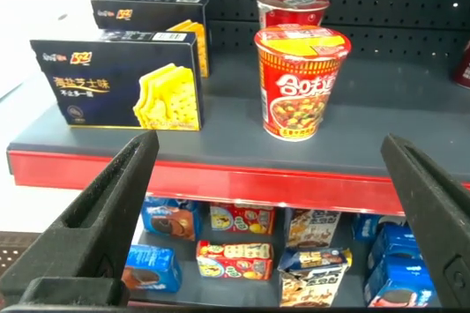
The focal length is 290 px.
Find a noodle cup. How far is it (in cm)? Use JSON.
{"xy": [304, 51], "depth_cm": 25.0}
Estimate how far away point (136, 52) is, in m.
0.267
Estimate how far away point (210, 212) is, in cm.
69.7
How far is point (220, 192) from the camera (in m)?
0.301
